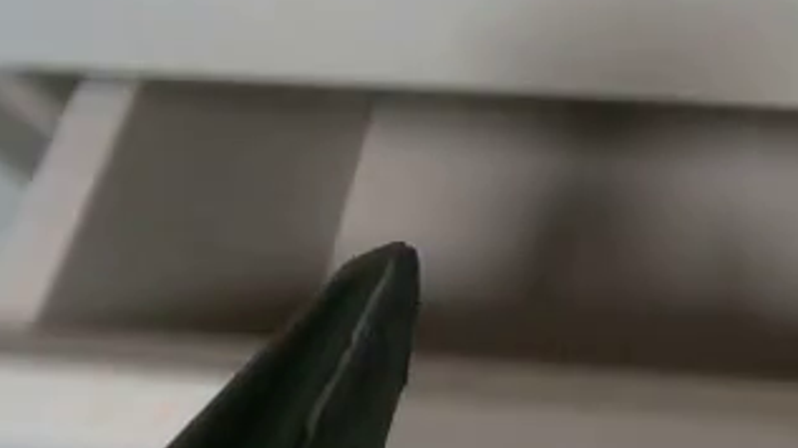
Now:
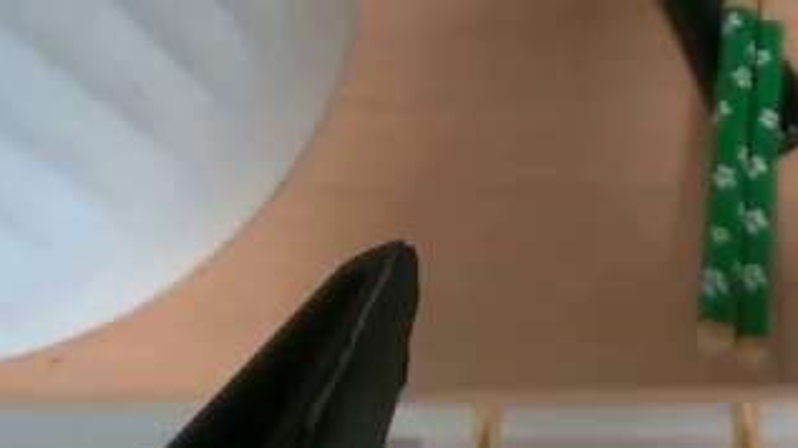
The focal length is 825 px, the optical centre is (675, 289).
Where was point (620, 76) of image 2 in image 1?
out of view
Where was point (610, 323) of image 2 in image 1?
out of view
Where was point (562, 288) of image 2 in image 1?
out of view
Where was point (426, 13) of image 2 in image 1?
out of view
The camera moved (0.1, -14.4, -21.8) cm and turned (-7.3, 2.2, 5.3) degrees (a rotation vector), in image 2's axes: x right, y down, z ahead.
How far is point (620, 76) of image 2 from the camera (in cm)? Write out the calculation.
Same point in image 1: out of view, so can't triangulate
Depth ≈ 19.6 cm
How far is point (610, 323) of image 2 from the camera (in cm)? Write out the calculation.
Same point in image 1: out of view, so can't triangulate
Depth ≈ 17.7 cm
